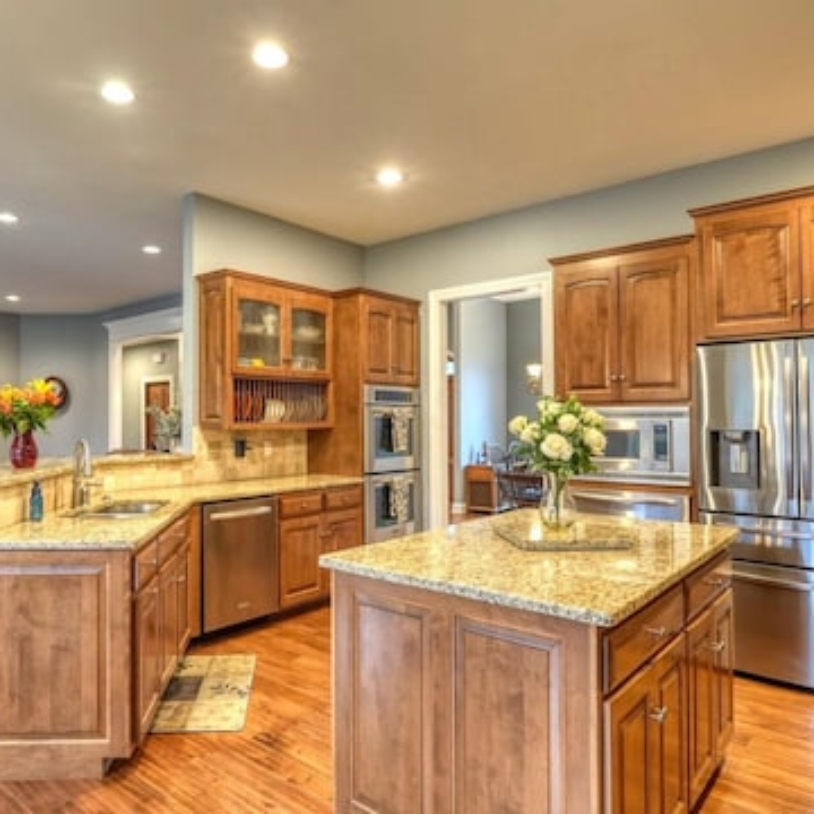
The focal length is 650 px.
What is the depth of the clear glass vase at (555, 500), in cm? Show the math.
Edge pixels: (551, 471), (558, 530)
True size ≈ 22.2 cm
Size in pixels = √((558 − 551)² + (530 − 471)²) = 59 px
Distance from the camera = focal length × true size / size in pixels = 650 × 22.2 / 59 = 244.6 cm
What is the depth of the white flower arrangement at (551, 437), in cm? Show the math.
Edge pixels: (508, 430), (606, 430)
True size ≈ 35.3 cm
Size in pixels = 606 − 508 = 98 px
Distance from the camera = focal length × true size / size in pixels = 650 × 35.3 / 98 = 234.1 cm
